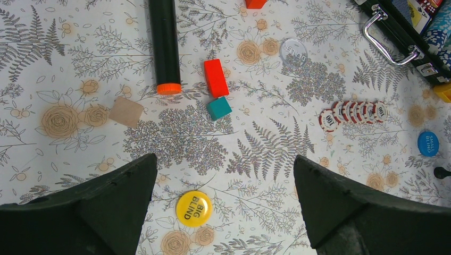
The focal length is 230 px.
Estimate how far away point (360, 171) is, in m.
0.41
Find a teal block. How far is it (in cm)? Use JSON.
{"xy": [218, 107], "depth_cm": 31.8}
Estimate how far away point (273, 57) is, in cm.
37.5
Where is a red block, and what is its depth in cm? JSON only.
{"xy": [216, 82], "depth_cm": 32.8}
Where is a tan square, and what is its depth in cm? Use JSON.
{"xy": [127, 110], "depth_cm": 30.1}
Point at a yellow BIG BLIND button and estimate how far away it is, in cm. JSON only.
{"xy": [193, 209], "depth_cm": 31.8}
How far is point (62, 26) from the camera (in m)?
0.29
